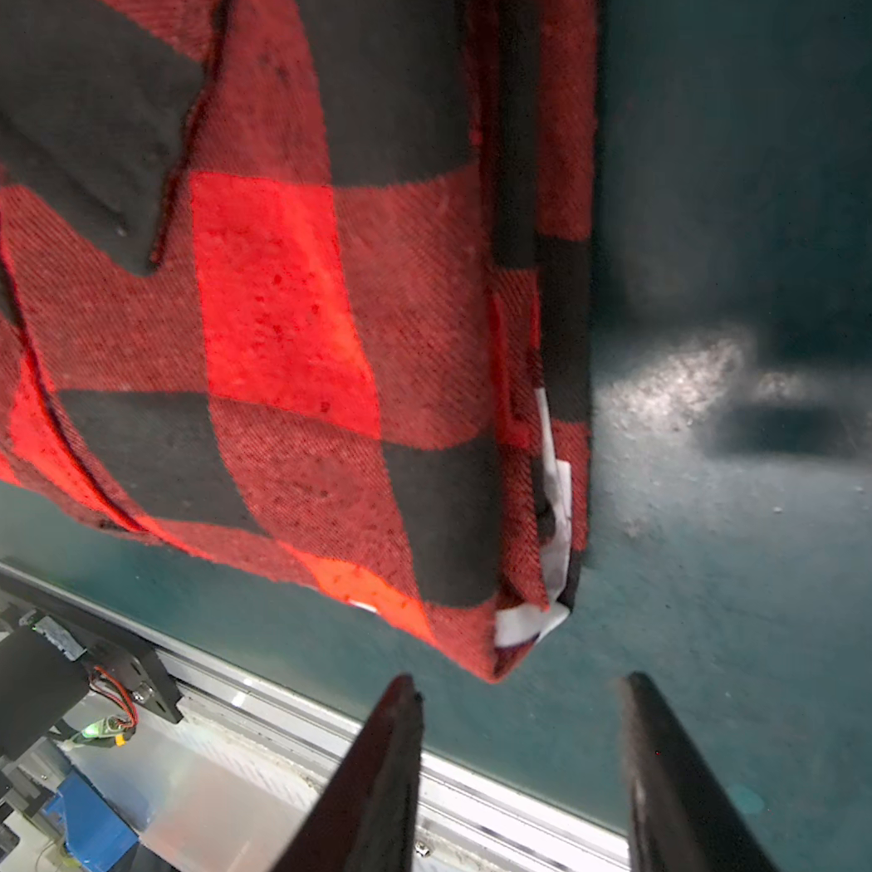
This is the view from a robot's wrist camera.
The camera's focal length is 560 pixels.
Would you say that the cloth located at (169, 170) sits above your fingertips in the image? yes
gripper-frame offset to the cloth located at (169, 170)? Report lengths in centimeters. left by 5.9, up by 7.5, forward by 4.7
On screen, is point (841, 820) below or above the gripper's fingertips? below
